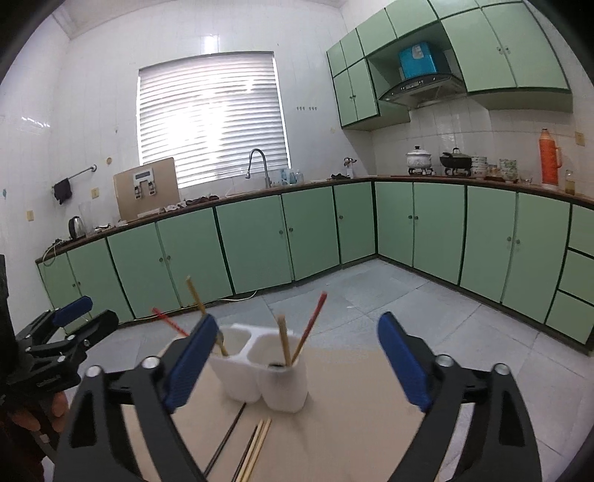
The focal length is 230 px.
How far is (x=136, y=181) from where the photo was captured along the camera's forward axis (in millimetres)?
1381

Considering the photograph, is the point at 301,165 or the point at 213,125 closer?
the point at 213,125

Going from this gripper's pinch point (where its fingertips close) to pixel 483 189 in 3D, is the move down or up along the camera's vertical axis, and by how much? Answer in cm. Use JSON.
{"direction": "up", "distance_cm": 40.5}

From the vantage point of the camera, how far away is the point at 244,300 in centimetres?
170.2

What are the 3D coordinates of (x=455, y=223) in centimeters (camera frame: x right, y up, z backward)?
(104.4, 19.1, -122.7)

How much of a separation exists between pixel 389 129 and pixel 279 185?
1415mm

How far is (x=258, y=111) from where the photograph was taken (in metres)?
1.906

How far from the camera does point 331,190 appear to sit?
178.1cm

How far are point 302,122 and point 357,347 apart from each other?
6.925 ft

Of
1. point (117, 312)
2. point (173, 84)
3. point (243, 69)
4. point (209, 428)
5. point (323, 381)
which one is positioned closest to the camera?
point (209, 428)

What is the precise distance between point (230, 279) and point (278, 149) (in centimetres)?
132.9

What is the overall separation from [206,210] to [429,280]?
1730 millimetres

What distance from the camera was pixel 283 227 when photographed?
66.00 inches

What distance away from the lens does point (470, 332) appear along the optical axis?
930 mm

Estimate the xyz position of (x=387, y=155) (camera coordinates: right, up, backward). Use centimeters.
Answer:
(104.4, 111.9, -231.6)

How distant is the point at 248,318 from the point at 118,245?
1089mm

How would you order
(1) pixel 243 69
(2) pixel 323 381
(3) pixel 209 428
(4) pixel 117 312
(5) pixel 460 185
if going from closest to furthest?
1. (3) pixel 209 428
2. (2) pixel 323 381
3. (5) pixel 460 185
4. (4) pixel 117 312
5. (1) pixel 243 69

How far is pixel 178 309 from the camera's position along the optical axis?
154.2cm

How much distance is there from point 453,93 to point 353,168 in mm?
1446

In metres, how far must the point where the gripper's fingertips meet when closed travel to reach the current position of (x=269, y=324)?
1.321

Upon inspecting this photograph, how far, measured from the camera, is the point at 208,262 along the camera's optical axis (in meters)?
1.551

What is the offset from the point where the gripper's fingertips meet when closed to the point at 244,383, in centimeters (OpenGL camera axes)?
(-7.9, -16.1, -16.8)

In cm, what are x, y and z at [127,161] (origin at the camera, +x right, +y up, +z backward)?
(-153.9, 82.6, -153.3)

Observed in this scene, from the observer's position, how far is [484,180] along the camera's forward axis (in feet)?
3.097

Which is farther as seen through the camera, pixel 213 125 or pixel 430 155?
pixel 213 125

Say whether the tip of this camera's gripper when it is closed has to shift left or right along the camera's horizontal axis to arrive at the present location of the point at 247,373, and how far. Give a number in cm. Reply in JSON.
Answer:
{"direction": "left", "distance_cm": 6.9}

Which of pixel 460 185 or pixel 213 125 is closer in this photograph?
pixel 460 185
